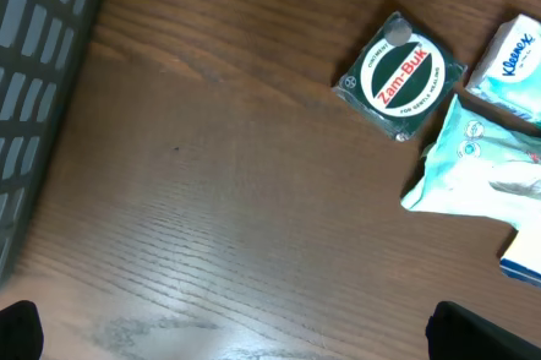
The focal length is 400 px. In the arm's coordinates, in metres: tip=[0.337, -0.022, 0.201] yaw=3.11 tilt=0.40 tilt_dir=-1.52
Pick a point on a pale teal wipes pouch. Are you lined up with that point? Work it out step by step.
Pale teal wipes pouch: at (519, 179)
Spot straight below the gripper: (239, 212)
Offset right in the image ≈ 0.182 m
Offset up in the image ≈ 0.031 m
Image right, in the arm's axes = (cos(yaw), sin(yaw)) = (cos(3.11), sin(3.11)) = (-1.000, 0.032)
Image up, in the arm's axes = (-sin(yaw), cos(yaw)) = (-0.032, -1.000)
Move = offset right · image right + offset up · image up = 0.182 · (-1.000, 0.032) + 0.031 · (-0.032, -1.000) = (-0.183, -0.025) m
New position = tip + move = (0.337, -0.022) + (-0.183, -0.025) = (0.154, -0.047) m
Distance to move = √((-0.183)² + (-0.025)²) = 0.185 m
Lined up (within 0.02 m)? 0.185 ≥ 0.02, so no
